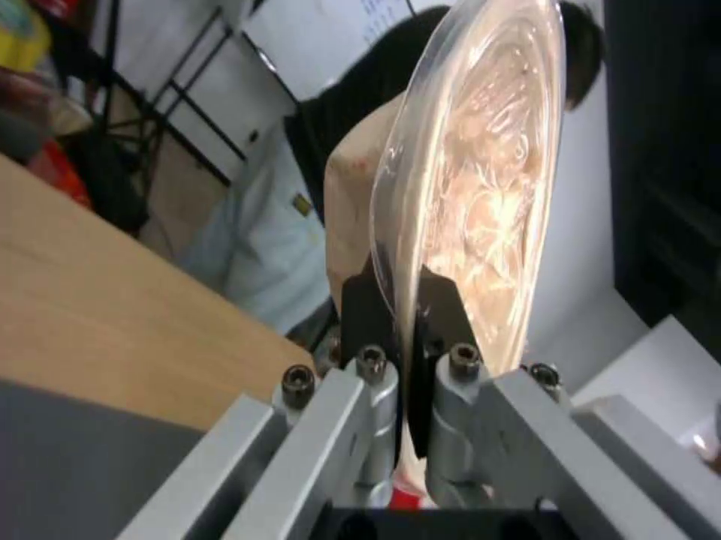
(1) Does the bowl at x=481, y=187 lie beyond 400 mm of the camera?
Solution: no
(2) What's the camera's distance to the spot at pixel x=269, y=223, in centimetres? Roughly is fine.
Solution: approximately 98 cm
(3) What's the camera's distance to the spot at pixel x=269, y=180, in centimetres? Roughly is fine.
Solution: approximately 99 cm
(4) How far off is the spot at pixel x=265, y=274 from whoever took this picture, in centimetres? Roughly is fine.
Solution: approximately 102 cm
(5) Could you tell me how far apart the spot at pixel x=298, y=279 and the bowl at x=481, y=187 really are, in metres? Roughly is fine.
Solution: approximately 0.90 m
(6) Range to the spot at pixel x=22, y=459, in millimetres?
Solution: approximately 321 mm
